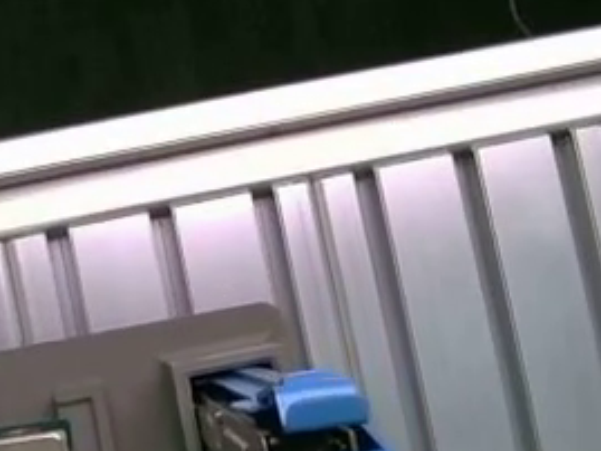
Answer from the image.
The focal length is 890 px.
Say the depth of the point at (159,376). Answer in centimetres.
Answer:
Around 31.5 centimetres.
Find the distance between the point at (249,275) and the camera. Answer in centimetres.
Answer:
Around 33.3 centimetres.
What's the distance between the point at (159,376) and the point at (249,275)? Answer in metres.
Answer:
Around 0.051 metres.
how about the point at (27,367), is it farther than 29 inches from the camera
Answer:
Nope.
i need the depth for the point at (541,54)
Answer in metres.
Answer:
Around 0.365 metres.
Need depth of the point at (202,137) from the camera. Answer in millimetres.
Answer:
Around 335 millimetres.
